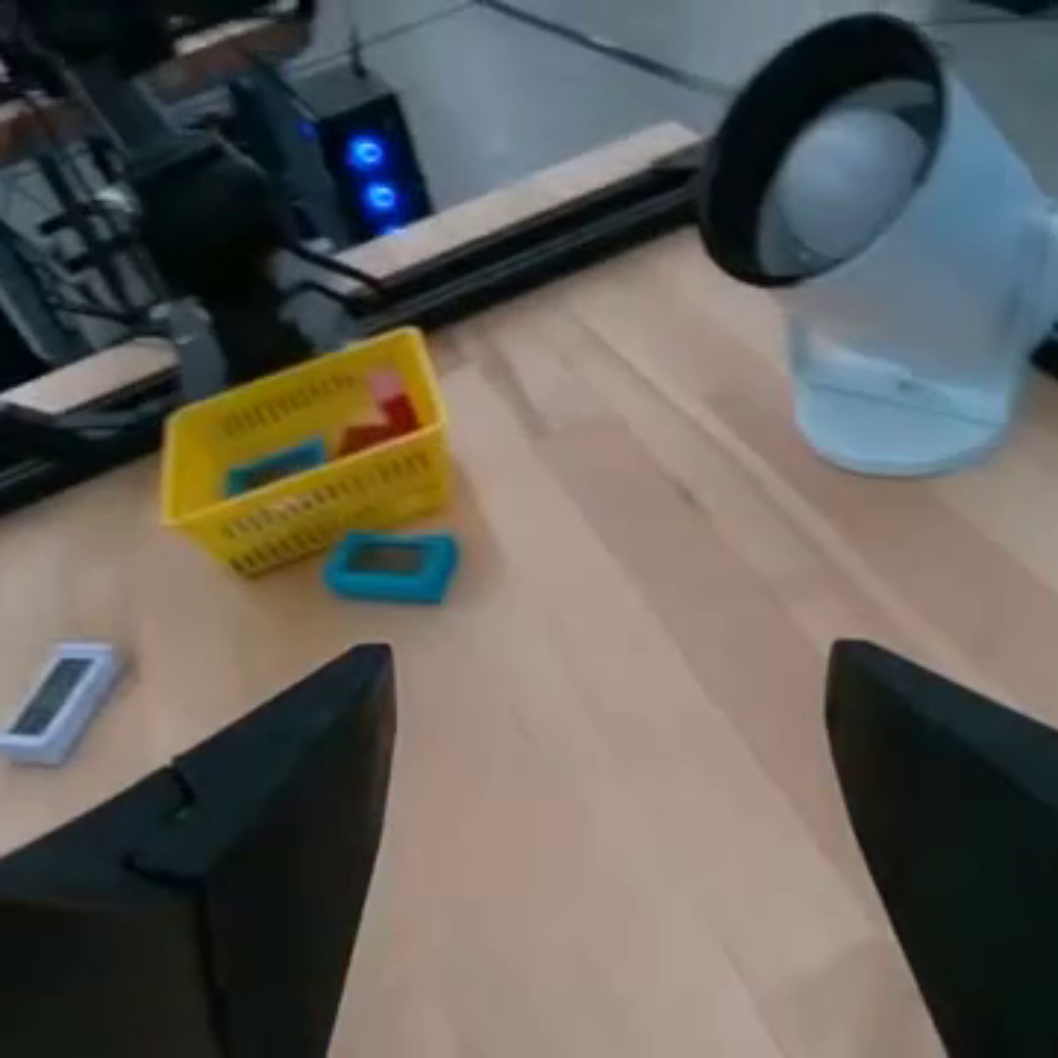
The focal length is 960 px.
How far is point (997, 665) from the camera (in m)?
0.363
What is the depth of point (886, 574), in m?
0.409
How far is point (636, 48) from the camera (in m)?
3.519
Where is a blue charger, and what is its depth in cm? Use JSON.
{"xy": [389, 568], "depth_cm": 47.7}
